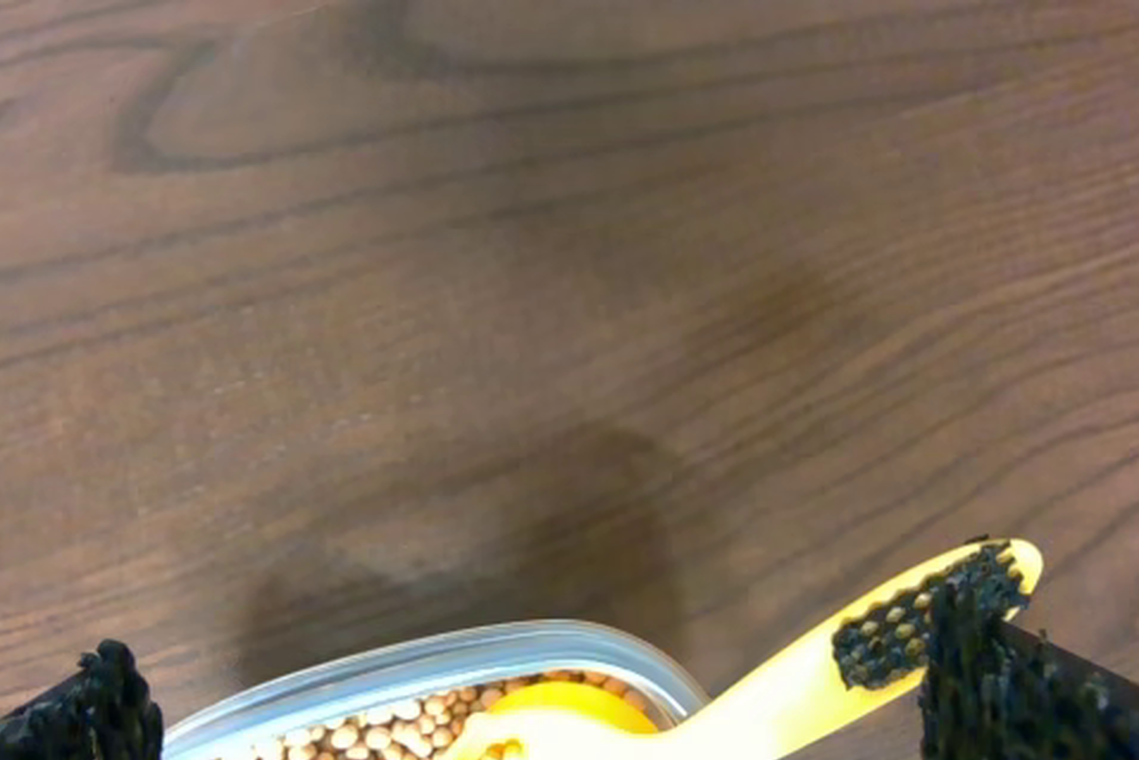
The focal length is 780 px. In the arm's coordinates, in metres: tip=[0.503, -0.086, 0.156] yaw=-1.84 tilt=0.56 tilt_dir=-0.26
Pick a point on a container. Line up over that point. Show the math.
Container: pixel (475, 656)
Spot straight below the gripper: (516, 621)
Error right in the image ≈ -0.009 m
Error up in the image ≈ -0.008 m
Image right, in the arm's axes = (cos(yaw), sin(yaw)) = (cos(-1.84), sin(-1.84)) = (-0.266, -0.964)
Image up, in the arm's axes = (-sin(yaw), cos(yaw)) = (0.964, -0.266)
Move = error right × image right + error up × image up = -0.009 × (-0.266, -0.964) + (-0.008) × (0.964, -0.266) = (-0.005, 0.011) m
Goal = tip + move = (0.503, -0.086) + (-0.005, 0.011) = (0.498, -0.075) m
Length of the move = √((-0.005)² + 0.011²) = 0.012 m
Lined up to begin with (within 0.02 m)? 0.012 < 0.02, so yes
